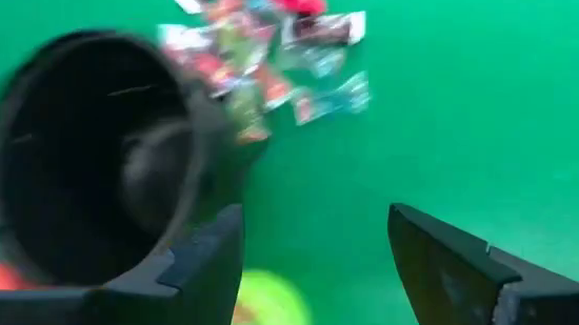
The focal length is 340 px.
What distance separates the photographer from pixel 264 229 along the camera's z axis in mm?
324

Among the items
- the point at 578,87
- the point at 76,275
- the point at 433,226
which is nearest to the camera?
the point at 433,226

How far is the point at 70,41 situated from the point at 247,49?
0.148 m

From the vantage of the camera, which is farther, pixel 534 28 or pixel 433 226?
pixel 534 28

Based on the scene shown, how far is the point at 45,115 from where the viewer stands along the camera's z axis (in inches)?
10.56

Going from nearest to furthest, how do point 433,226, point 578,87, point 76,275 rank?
point 433,226 < point 76,275 < point 578,87

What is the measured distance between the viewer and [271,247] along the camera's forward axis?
1.050ft

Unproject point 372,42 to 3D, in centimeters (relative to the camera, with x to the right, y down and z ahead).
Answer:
(7.9, -11.4, 32.5)

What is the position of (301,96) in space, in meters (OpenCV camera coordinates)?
(0.012, -0.064, 0.333)

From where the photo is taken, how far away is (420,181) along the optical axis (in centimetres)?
29.8

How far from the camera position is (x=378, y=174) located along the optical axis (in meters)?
0.307

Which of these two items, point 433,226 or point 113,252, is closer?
point 433,226

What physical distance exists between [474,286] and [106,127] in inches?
13.22

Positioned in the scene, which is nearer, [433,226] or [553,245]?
[433,226]

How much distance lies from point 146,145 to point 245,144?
0.349 ft

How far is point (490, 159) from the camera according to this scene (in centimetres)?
28.8

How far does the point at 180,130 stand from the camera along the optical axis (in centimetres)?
34.8

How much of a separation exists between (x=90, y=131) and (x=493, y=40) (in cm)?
37.1

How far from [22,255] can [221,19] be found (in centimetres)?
26.9

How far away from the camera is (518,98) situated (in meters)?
0.289

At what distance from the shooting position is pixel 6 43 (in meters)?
0.433

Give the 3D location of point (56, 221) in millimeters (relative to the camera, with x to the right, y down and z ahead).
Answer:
(-187, 47, 273)

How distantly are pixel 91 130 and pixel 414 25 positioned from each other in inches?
12.37
